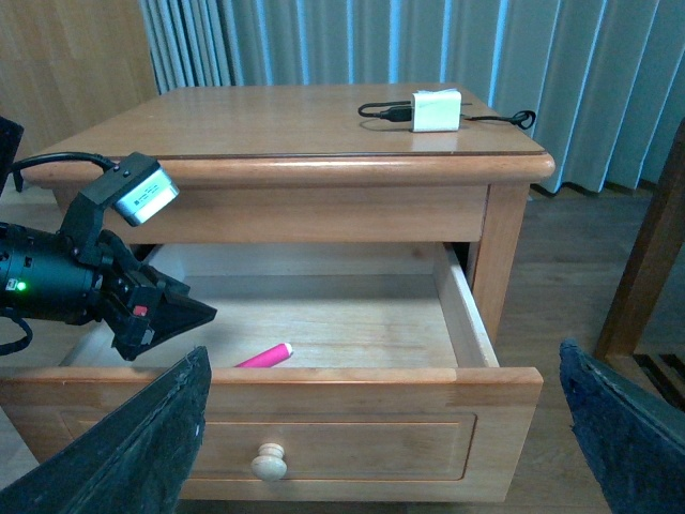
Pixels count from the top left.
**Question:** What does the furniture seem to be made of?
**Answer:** It seems to be made of wood.

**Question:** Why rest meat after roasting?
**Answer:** To help it keep its juices

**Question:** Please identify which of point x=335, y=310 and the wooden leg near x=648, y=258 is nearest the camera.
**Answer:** point x=335, y=310

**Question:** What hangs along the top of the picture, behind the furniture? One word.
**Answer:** Curtain

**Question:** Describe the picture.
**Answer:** A dark robotic gripper is beside an open wooden drawer with a pink cylindrical object inside, while a white block with black cables sits on top of the furniture.

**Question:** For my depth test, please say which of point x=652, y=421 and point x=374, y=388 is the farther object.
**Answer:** point x=374, y=388

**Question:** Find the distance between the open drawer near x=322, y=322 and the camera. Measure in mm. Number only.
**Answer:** 493

